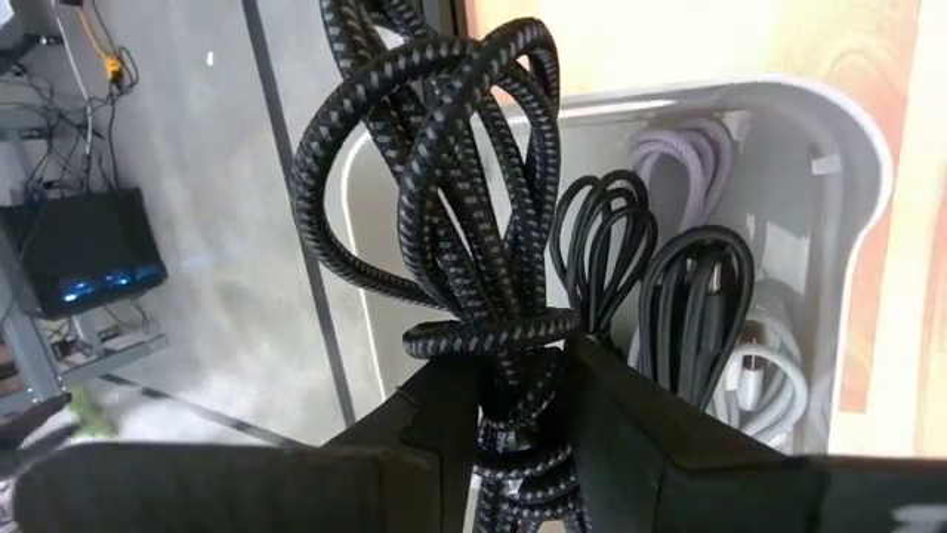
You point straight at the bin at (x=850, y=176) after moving 9.8 centimetres right and 3.4 centimetres up.
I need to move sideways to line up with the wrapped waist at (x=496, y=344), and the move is 0.7 centimetres left.
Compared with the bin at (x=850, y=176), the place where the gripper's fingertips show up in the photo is lower.
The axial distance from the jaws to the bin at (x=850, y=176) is 4.3 centimetres.
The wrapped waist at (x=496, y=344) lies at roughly 8.7 centimetres from the camera.
